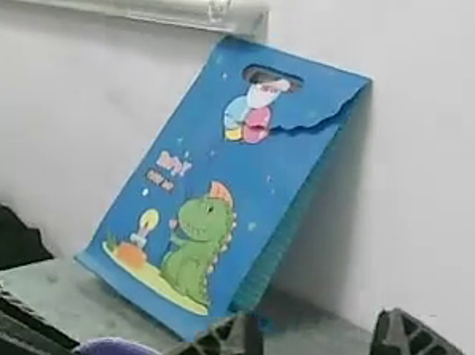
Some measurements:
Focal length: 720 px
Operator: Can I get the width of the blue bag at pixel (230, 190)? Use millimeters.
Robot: 251 mm or so.
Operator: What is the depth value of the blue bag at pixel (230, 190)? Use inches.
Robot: The camera is 23.3 in from the blue bag at pixel (230, 190).
